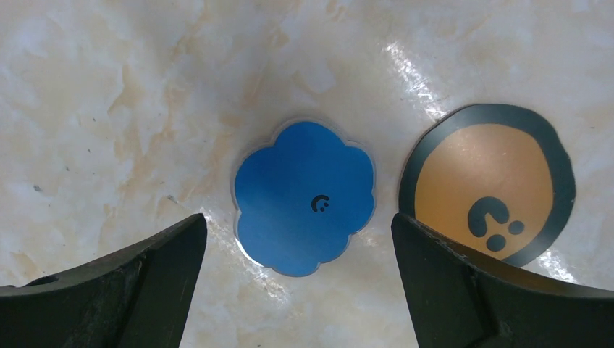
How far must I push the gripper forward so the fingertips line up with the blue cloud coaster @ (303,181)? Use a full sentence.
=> The along-axis distance from the fingertips to the blue cloud coaster @ (303,181) works out to 0.022m.
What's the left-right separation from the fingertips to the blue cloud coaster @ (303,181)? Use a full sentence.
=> The left-right offset of the blue cloud coaster @ (303,181) with respect to the end effector is 0.002m right.
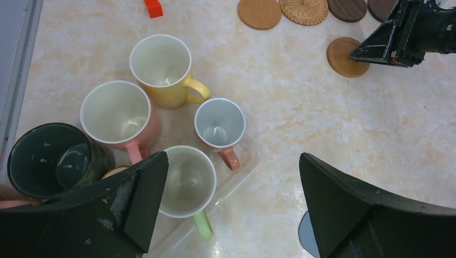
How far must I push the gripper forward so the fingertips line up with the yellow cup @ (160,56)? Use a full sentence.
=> The along-axis distance from the fingertips to the yellow cup @ (160,56) works out to 0.228m.
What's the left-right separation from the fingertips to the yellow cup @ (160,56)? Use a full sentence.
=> The left-right offset of the yellow cup @ (160,56) with respect to the end effector is 0.108m left.
